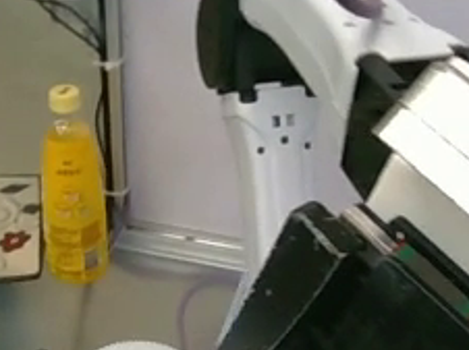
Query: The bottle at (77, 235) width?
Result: Around 0.060 m.
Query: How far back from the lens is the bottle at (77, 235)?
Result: Around 0.868 m.
